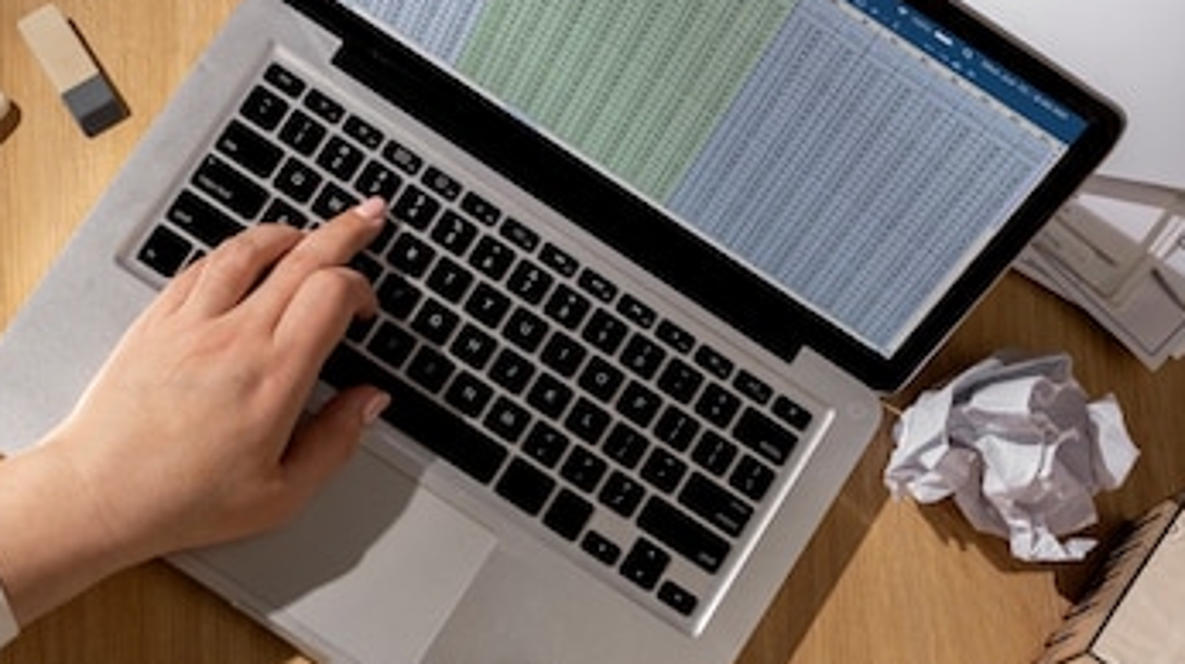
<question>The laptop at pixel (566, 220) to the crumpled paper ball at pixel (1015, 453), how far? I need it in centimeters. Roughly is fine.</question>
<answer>21 cm</answer>
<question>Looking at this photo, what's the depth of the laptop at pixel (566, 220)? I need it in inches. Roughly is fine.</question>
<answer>53 in</answer>
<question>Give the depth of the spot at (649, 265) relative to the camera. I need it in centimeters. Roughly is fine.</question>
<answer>135 cm</answer>
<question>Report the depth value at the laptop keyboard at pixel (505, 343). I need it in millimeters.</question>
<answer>1342 mm</answer>
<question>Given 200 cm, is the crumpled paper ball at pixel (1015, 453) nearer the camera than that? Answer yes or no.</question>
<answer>Yes</answer>
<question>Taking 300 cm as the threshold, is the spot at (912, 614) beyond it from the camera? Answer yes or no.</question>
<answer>No</answer>
